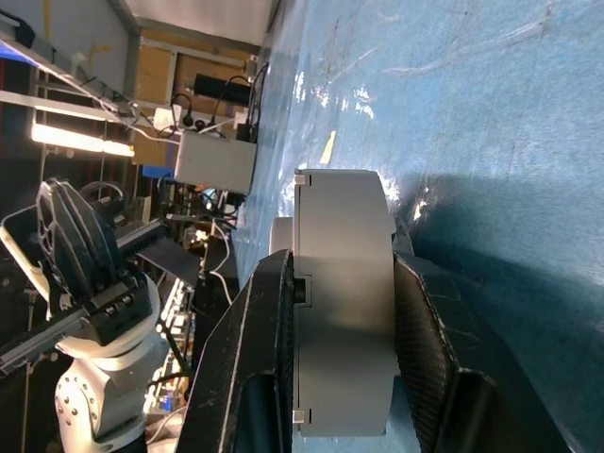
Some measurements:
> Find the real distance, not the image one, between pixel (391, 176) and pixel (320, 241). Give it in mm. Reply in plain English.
80 millimetres or so.
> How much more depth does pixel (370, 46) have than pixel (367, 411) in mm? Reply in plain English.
Around 113 millimetres deeper.
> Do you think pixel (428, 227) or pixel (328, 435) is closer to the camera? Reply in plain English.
Closer: pixel (328, 435)
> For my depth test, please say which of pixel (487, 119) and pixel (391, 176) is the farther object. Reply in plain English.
Pixel (391, 176) is farther.
